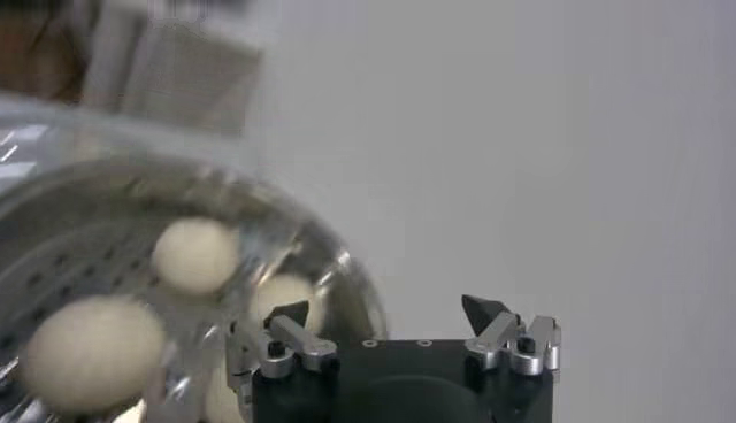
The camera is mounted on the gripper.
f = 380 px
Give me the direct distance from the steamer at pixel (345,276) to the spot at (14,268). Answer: approx. 10.6 inches
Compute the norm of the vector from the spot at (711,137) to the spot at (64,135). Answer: approx. 34.1 inches
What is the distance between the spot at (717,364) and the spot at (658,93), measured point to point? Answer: approx. 10.6 inches
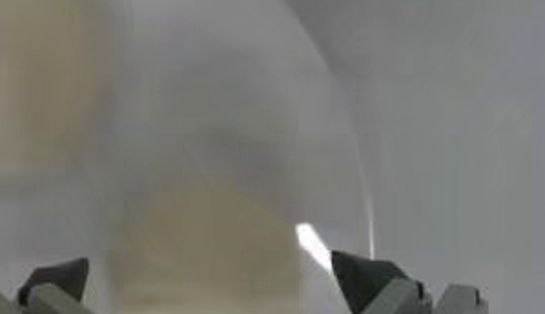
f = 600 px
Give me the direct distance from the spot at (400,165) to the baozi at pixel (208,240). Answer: approx. 4.2 inches
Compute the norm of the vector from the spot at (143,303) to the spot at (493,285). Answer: approx. 7.5 inches
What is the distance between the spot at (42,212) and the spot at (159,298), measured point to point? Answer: approx. 2.4 inches
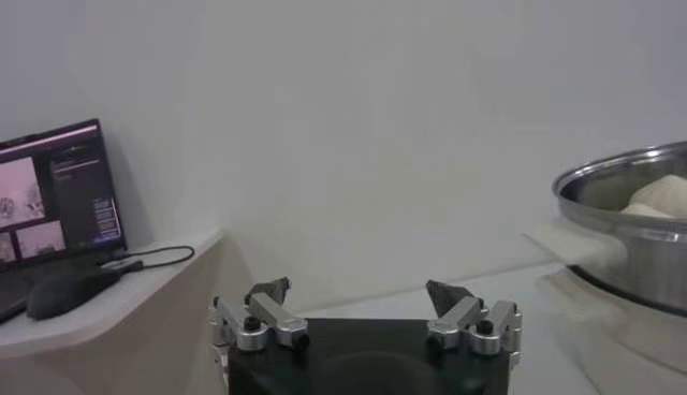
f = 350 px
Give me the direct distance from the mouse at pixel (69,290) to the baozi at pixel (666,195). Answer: approx. 27.0 inches
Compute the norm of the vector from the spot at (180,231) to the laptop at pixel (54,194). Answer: approx. 9.1 inches
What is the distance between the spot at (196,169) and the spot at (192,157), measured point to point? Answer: approx. 0.9 inches
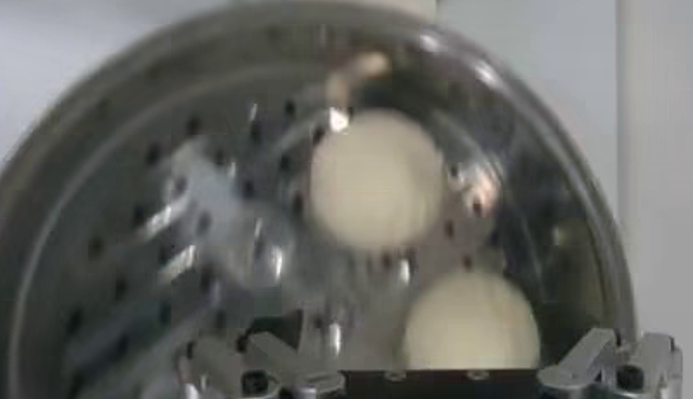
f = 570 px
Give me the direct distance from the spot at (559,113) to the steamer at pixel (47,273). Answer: approx. 17.7 inches
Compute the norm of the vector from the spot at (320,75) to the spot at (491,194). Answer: approx. 4.9 inches
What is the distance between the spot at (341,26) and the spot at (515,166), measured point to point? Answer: approx. 5.1 inches
